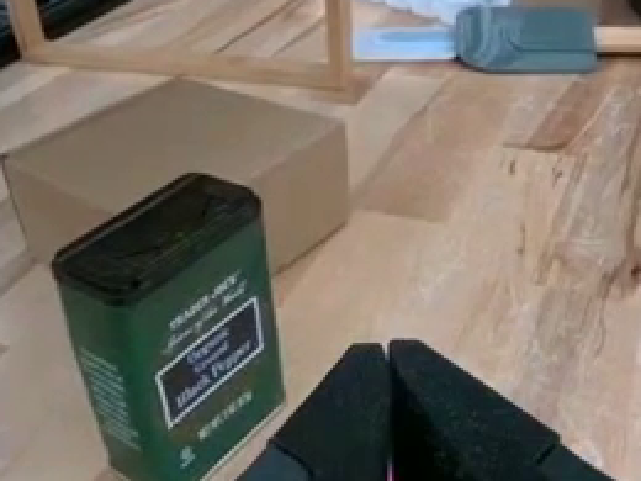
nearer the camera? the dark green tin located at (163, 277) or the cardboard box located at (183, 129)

The dark green tin.

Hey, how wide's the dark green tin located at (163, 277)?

6.2 cm.

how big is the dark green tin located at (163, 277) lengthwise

8.9 cm.

